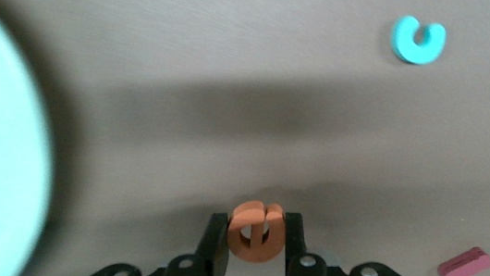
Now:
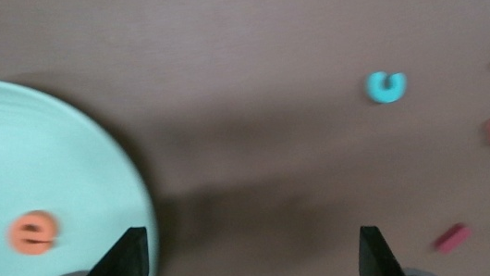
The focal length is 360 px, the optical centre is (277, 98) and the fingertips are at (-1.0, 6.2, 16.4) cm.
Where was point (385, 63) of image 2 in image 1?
[422, 8]
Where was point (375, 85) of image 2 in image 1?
[403, 37]
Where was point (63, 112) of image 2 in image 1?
out of view
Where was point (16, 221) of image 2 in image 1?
out of view
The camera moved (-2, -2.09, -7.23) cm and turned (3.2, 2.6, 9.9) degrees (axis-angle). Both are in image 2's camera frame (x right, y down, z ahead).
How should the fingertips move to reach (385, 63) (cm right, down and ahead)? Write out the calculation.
In image 1: (422, 8)
Lens distortion: small
Without the rotation = (422, 8) rotated by (-3.2, -2.6, -9.9) degrees = (386, 9)
Parallax in y = 9 - 63 = -54 px
Pixels from centre = 9 - 98 = -89 px
Depth = (focal length · move down - pixels from centre · move ahead) / parallax = (360 · (-2.09) - (-89) · (-7.23)) / (-54) = (-752.4 - 643.47) / (-54) = -1395.87 / (-54) = 25.8 cm
Right of the camera = (x - centre x) · depth / focal length = (385 - 277) · 25.8 / 360 = 7.7 cm
Down from the camera = (y - centre y) · depth / focal length = (63 - 98) · 25.8 / 360 = -2.5 cm
From the fingertips = (right, down, depth) - fingertips = (7.7, -2.5, 25.8) - (-1.0, 6.2, 16.4) = (8.7, -8.7, 9.4) cm
Between the fingers? no
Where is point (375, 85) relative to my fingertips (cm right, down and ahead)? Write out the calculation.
In image 1: (403, 37)
Lens distortion: small
Without the rotation = (403, 37) rotated by (-3.2, -2.6, -9.9) degrees = (374, 39)
Parallax in y = 39 - 85 = -46 px
Pixels from centre = 39 - 98 = -59 px
Depth = (focal length · move down - pixels from centre · move ahead) / parallax = (360 · (-2.09) - (-59) · (-7.23)) / (-46) = (-752.4 - 426.57) / (-46) = -1178.97 / (-46) = 25.6 cm
Right of the camera = (x - centre x) · depth / focal length = (375 - 277) · 25.6 / 360 = 7.0 cm
Down from the camera = (y - centre y) · depth / focal length = (85 - 98) · 25.6 / 360 = -0.9 cm
From the fingertips = (right, down, depth) - fingertips = (7.0, -0.9, 25.6) - (-1.0, 6.2, 16.4) = (8.0, -7.1, 9.2) cm
Between the fingers? no
